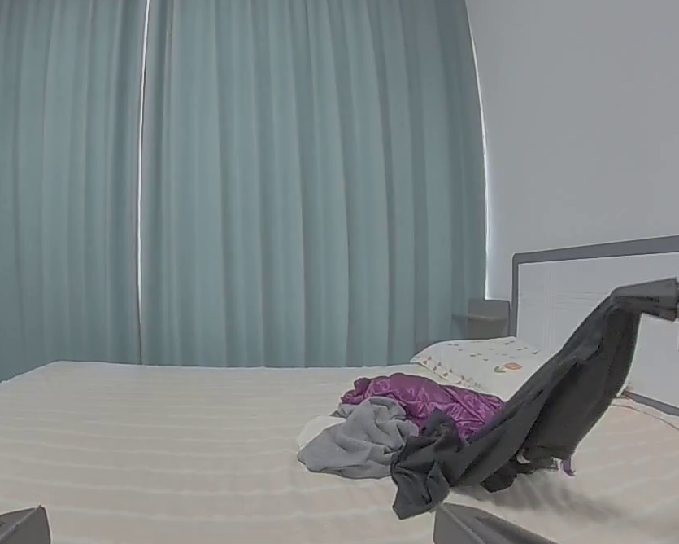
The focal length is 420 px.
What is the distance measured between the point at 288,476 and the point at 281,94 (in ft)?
5.907

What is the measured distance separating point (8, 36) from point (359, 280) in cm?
238.5

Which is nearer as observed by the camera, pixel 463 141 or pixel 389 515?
pixel 389 515

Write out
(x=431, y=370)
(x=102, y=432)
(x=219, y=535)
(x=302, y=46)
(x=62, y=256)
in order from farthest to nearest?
1. (x=302, y=46)
2. (x=62, y=256)
3. (x=431, y=370)
4. (x=102, y=432)
5. (x=219, y=535)

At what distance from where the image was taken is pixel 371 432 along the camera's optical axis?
2.339ft

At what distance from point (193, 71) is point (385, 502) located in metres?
2.043

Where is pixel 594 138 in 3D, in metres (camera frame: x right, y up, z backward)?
(0.862, 0.449, -1.331)

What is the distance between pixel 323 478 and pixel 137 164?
1.760m

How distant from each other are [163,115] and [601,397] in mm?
2042

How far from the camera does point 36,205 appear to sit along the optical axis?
1.759 m

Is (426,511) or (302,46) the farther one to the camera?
(302,46)

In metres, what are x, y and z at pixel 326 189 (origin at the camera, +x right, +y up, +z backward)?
(-0.056, 0.390, -1.999)

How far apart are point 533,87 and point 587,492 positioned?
1566 mm

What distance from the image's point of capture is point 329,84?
202.0cm

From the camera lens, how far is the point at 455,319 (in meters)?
2.109

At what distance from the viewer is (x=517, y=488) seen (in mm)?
639

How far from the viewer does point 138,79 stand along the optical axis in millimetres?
1869

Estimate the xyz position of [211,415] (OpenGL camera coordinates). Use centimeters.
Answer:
(-30.6, -35.3, -96.1)

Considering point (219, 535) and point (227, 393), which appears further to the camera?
point (227, 393)

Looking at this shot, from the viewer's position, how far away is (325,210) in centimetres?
199.5

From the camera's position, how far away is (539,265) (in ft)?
5.311

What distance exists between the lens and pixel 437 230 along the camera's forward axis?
209.6 centimetres

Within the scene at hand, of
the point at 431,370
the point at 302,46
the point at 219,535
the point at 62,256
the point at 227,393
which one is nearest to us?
the point at 219,535
